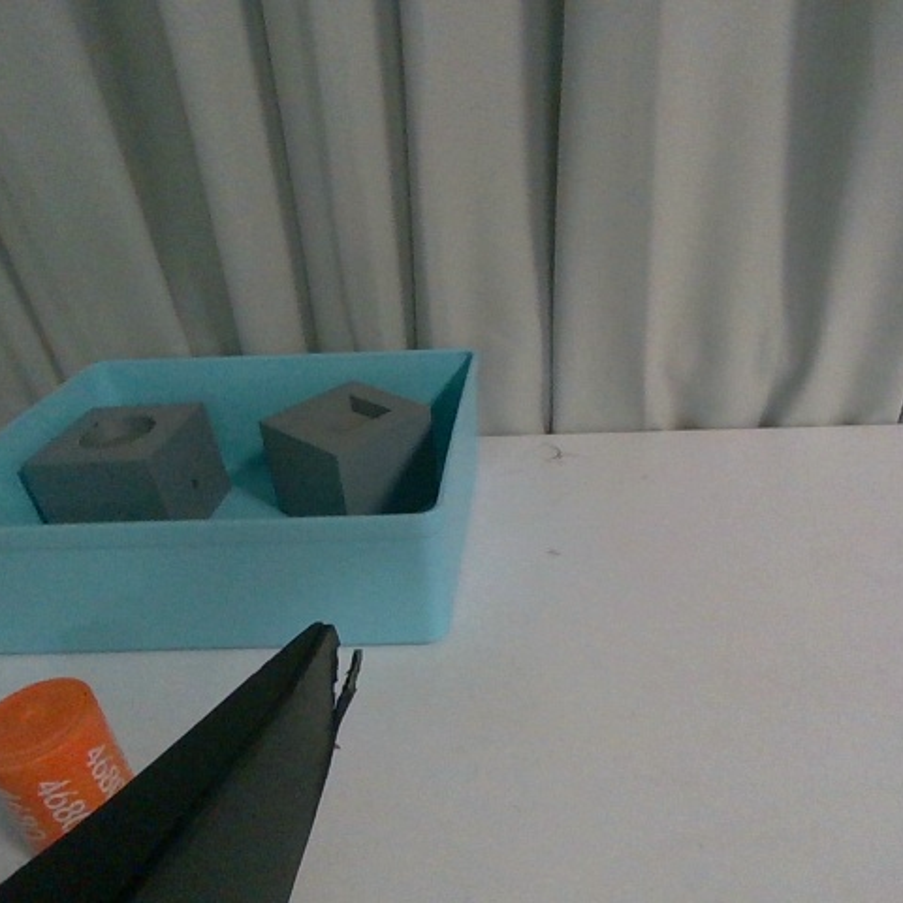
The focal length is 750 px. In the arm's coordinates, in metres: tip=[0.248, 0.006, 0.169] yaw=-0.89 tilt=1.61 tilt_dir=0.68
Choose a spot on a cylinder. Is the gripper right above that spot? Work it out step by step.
Cylinder: pixel (51, 759)
Going straight down, the gripper lands: below the image
Error right in the image ≈ -0.222 m
Error up in the image ≈ 0.139 m
Image right, in the arm's axes = (cos(yaw), sin(yaw)) = (cos(-0.89), sin(-0.89)) = (0.629, -0.777)
Image up, in the arm's axes = (-sin(yaw), cos(yaw)) = (0.777, 0.629)
Move = error right × image right + error up × image up = -0.222 × (0.629, -0.777) + 0.139 × (0.777, 0.629) = (-0.032, 0.260) m
Target = tip + move = (0.248, 0.006) + (-0.032, 0.260) = (0.216, 0.266) m
Length of the move = √((-0.032)² + 0.260²) = 0.262 m
Lined up (within 0.02 m)? 0.262 ≥ 0.02, so no
